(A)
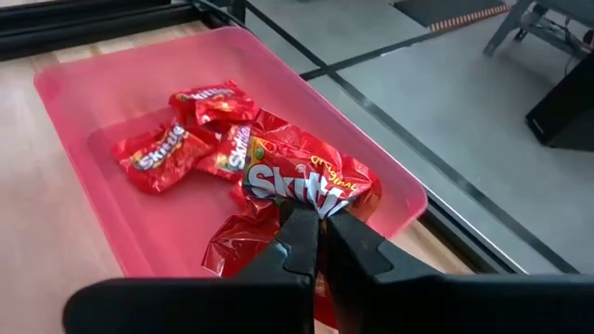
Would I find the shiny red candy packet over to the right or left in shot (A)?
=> left
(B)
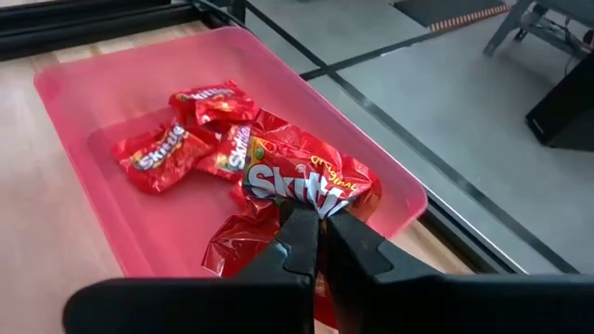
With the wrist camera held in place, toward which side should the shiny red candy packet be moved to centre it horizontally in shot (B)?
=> right
